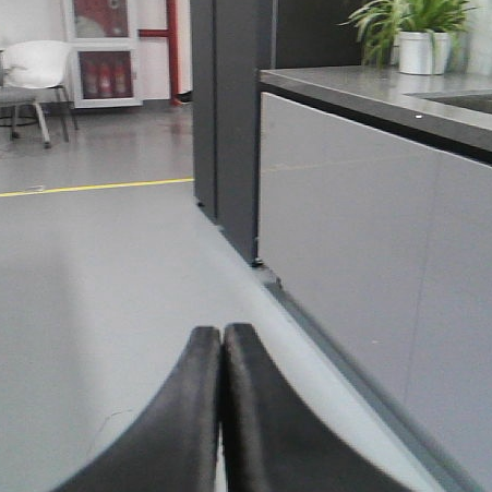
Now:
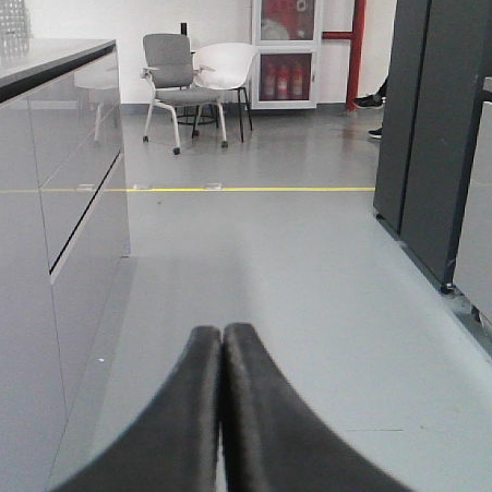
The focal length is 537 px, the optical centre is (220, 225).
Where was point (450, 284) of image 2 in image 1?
[258, 258]
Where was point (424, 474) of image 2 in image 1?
hidden
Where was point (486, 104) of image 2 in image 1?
[263, 94]
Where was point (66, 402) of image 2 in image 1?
out of view
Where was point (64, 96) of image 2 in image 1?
out of view
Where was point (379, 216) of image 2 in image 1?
[199, 204]
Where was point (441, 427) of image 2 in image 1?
hidden
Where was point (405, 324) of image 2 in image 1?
[220, 300]
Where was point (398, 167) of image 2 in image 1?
[209, 156]
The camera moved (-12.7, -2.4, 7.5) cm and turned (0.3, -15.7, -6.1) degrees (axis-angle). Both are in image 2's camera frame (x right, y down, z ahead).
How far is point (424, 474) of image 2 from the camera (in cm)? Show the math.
Match in image 1: hidden, so can't triangulate
Depth ≈ 128.5 cm
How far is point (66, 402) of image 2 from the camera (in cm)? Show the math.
Match in image 1: out of view, so can't triangulate
Depth ≈ 128.5 cm
